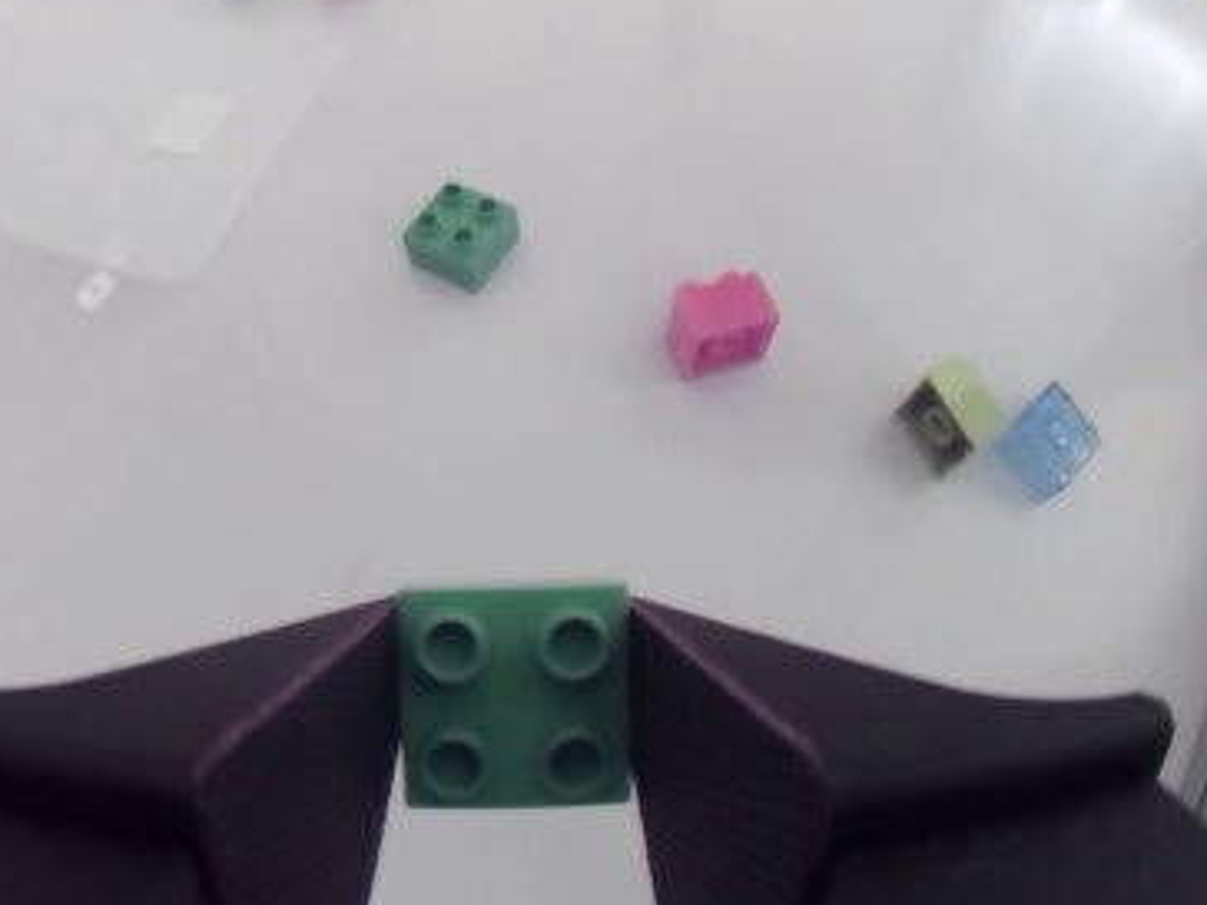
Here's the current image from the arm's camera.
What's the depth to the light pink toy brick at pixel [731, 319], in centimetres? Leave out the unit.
23.5
